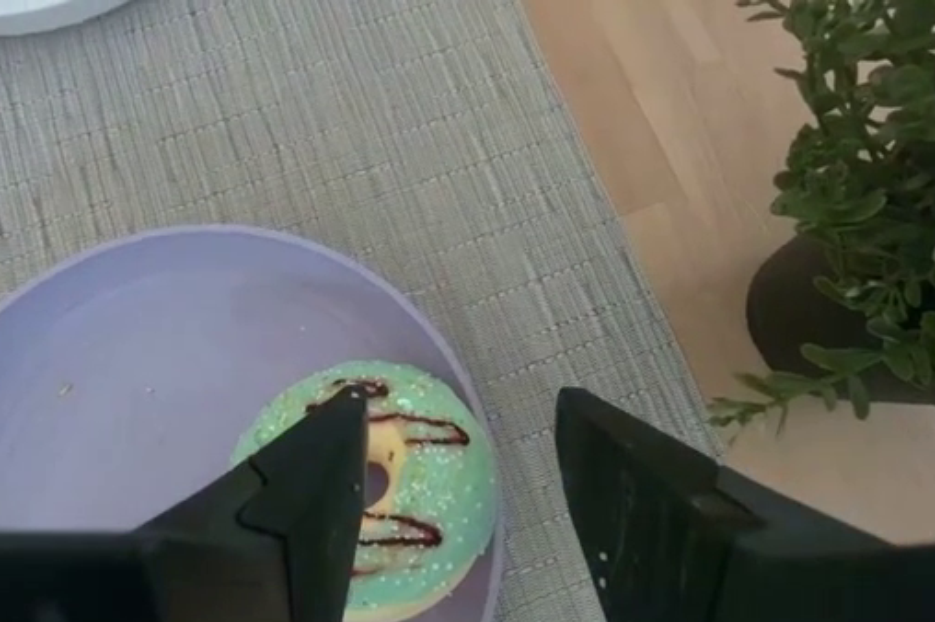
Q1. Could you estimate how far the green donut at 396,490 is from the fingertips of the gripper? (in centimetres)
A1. approximately 7.3 cm

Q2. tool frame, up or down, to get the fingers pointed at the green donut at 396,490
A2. down

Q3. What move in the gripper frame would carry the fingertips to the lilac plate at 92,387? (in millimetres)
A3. left: 125 mm; down: 39 mm; forward: 102 mm

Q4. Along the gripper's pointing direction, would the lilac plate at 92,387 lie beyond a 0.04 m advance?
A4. yes

